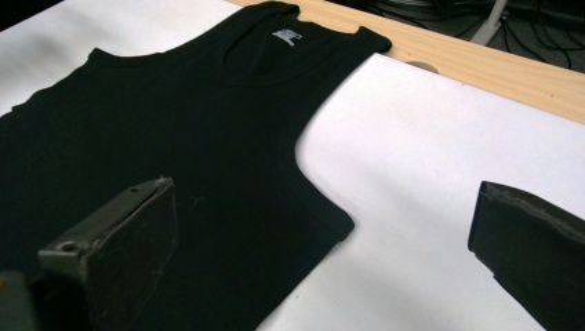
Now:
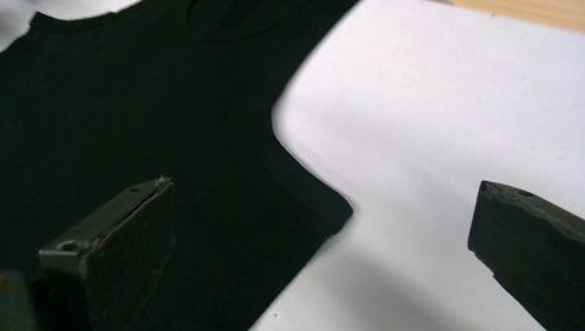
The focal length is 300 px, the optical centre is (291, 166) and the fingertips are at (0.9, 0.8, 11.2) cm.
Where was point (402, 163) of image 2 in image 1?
[392, 192]
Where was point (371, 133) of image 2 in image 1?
[370, 168]
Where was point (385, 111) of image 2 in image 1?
[381, 152]
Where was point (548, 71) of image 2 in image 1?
[498, 130]
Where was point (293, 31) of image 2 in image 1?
[310, 83]
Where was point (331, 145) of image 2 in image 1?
[339, 176]
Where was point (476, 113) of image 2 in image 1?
[446, 159]
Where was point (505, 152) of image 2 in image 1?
[466, 188]
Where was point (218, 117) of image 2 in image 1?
[252, 148]
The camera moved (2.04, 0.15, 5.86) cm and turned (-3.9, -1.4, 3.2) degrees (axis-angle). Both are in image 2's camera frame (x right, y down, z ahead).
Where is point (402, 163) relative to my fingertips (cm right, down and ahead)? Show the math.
Same point in image 1: (392, 192)
Lens distortion: small
Corrected for the turn = (392, 192) rotated by (3.9, 1.4, -3.2) degrees = (401, 166)
Parallax in y = 166 - 163 = 3 px, too small to triangulate
Estimated depth ≈ 16.3 cm
Right of the camera = (x - centre x) · depth / focal length = (402 - 291) · 16.3 / 300 = 6.0 cm
Down from the camera = (y - centre y) · depth / focal length = (163 - 166) · 16.3 / 300 = -0.2 cm
Offset = (right, down, depth) - fingertips = (6.0, -0.2, 16.3) - (0.9, 0.8, 11.2) = (5.1, -1.0, 5.1) cm
Between the fingers? no
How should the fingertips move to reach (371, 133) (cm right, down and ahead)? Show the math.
Same point in image 1: (370, 168)
Lens distortion: small
Corrected for the turn = (370, 168) rotated by (3.9, 1.4, -3.2) degrees = (378, 143)
Parallax in y = 143 - 133 = 10 px
Pixels from centre = 143 - 166 = -23 px
Depth = (focal length · move down - pixels from centre · move ahead) / parallax = (300 · 0.15 - (-23) · 5.86) / 10 = (45 - (-134.78)) / 10 = 179.78 / 10 = 18.0 cm
Right of the camera = (x - centre x) · depth / focal length = (371 - 291) · 18.0 / 300 = 4.8 cm
Down from the camera = (y - centre y) · depth / focal length = (133 - 166) · 18.0 / 300 = -2.0 cm
Offset = (right, down, depth) - fingertips = (4.8, -2.0, 18.0) - (0.9, 0.8, 11.2) = (3.9, -2.8, 6.8) cm
Between the fingers? no
